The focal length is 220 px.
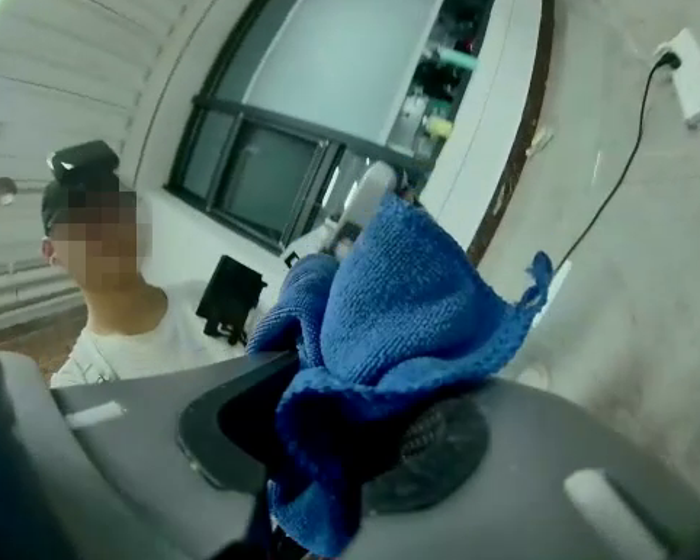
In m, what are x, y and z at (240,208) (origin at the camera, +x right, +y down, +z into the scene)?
(-0.895, -0.566, 1.594)

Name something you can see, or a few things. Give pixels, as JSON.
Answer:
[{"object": "cloth", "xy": [385, 309]}]

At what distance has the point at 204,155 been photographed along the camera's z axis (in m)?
1.567

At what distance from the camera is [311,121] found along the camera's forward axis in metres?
1.316

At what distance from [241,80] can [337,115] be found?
3.553 ft

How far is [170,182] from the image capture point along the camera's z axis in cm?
166.9

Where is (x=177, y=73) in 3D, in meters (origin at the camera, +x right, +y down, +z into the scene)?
(-1.471, -1.694, 1.028)

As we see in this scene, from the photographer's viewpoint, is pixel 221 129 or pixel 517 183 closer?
pixel 517 183

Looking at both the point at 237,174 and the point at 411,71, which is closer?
the point at 411,71

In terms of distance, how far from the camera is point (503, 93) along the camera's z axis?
0.762 m

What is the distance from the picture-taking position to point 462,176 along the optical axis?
93.7 centimetres

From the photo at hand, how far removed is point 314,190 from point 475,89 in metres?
1.163

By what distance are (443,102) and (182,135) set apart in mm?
2324

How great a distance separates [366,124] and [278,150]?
2.275ft

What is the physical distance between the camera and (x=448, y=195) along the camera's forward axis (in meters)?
0.987

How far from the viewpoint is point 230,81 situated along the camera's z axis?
4.445 feet

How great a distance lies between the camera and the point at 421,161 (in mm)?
1226
